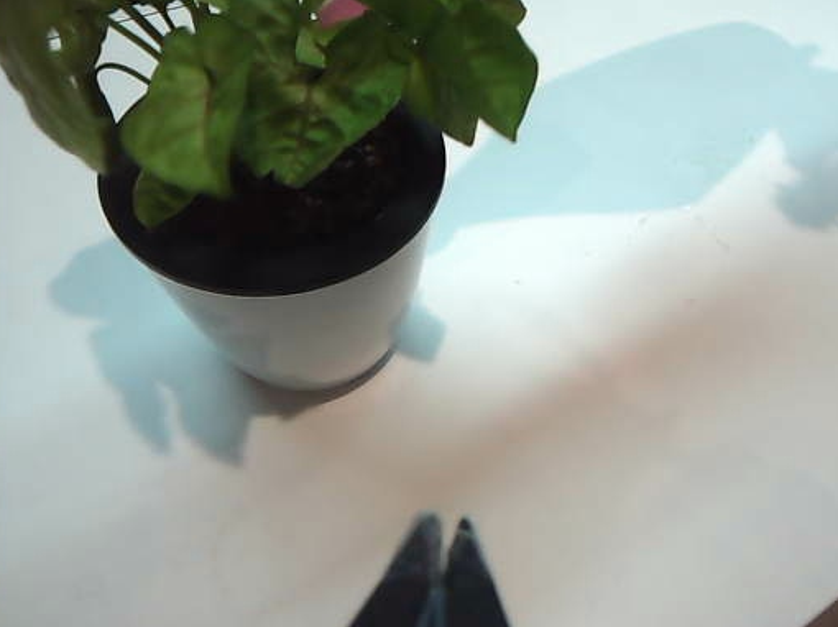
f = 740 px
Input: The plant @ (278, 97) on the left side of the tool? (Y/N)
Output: Y.
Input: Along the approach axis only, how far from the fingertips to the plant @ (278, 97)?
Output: Roughly 145 millimeters ahead of the tips.
